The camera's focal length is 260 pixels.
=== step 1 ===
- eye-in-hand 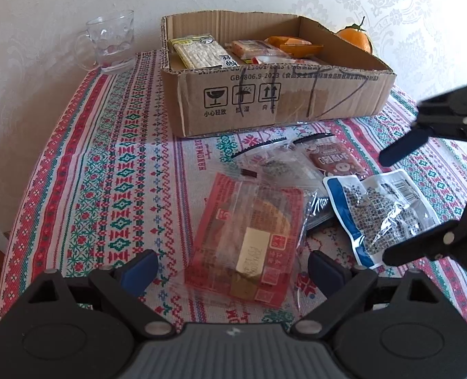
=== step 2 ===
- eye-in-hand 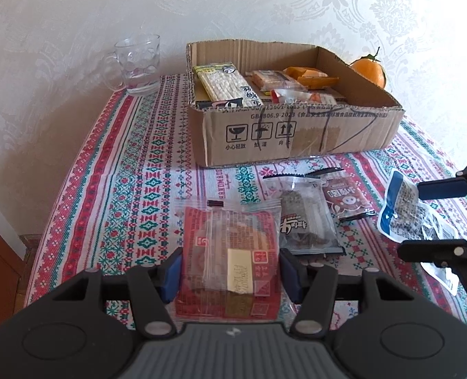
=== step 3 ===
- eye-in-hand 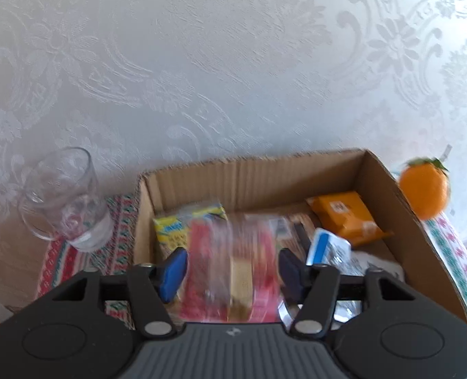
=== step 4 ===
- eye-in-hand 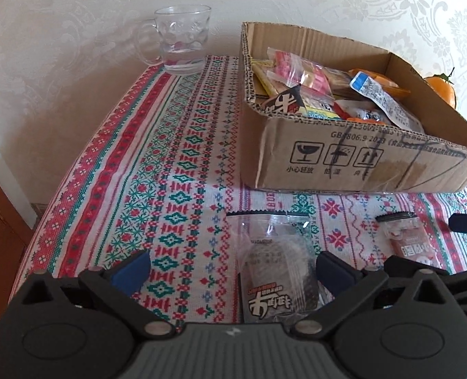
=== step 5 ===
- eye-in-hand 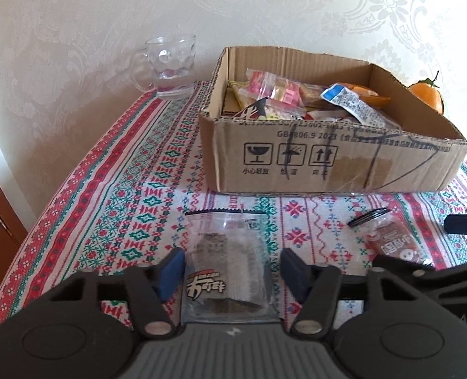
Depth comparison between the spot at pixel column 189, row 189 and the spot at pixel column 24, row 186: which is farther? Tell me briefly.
Looks like the spot at pixel column 24, row 186.

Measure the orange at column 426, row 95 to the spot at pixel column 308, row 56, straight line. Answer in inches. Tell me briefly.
Straight line: 8.4 in.

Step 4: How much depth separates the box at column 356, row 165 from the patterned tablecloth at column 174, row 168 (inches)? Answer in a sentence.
That's about 1.4 in.

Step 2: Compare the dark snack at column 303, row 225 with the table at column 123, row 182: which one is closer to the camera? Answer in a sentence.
The nearer one is the dark snack.

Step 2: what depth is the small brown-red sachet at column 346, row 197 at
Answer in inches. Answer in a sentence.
It's about 9.1 in away.

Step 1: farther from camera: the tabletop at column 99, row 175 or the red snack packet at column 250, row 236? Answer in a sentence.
The tabletop is further away.

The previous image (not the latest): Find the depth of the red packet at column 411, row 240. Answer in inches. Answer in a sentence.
It's about 6.5 in away.

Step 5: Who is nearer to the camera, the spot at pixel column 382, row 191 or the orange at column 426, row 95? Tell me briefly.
the spot at pixel column 382, row 191

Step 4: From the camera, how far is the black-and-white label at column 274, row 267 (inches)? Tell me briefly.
5.3 in, roughly.

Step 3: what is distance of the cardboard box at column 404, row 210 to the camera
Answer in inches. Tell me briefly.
Depth: 8.4 in.

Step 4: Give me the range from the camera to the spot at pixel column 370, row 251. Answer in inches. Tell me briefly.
6.5 in.

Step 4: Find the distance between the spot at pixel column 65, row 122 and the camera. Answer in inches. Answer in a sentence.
The spot at pixel column 65, row 122 sits about 18.8 in away.

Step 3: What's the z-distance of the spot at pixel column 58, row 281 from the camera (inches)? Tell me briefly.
Around 8.6 in.

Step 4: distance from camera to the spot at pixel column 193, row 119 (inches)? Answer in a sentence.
The depth is 10.1 in.

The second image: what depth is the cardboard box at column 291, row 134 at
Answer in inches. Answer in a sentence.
It's about 9.7 in away.

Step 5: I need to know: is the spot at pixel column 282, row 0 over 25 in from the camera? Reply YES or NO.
NO

